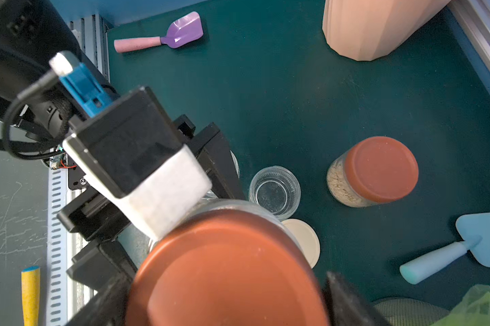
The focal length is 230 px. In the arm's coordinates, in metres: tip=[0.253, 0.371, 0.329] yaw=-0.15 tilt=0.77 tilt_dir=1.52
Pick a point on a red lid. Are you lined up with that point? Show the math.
Red lid: at (382, 170)
Spot straight below the gripper: (220, 288)
Offset right in the image ≈ 0.194 m
Offset up in the image ≈ 0.097 m
Image right, in the arm's axes = (cos(yaw), sin(yaw)) = (cos(-0.15), sin(-0.15)) = (0.989, -0.149)
Image up, in the arm's axes = (-sin(yaw), cos(yaw)) = (0.149, 0.989)
Move = offset right · image right + offset up · image up = 0.194 · (0.989, -0.149) + 0.097 · (0.149, 0.989) = (0.206, 0.067) m
New position = tip + move = (0.253, 0.371) + (0.206, 0.067) = (0.459, 0.438) m
Distance to move = √(0.206² + 0.067²) = 0.217 m
Lined up (within 0.02 m)? 0.217 ≥ 0.02, so no
